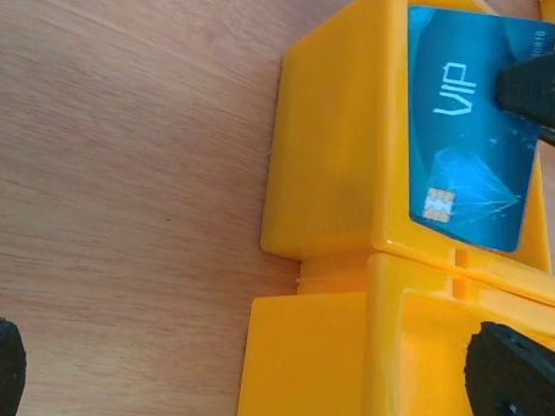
1. Would turning the camera to the right make the blue card marked VIP at pixel (471, 151) drift toward the edge of the frame? Answer in JSON.
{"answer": "no"}
2. Camera's-eye view: which sideways move, right or left, would carry the gripper clear of the blue card marked VIP at pixel (471, 151)? Answer in JSON.
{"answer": "left"}
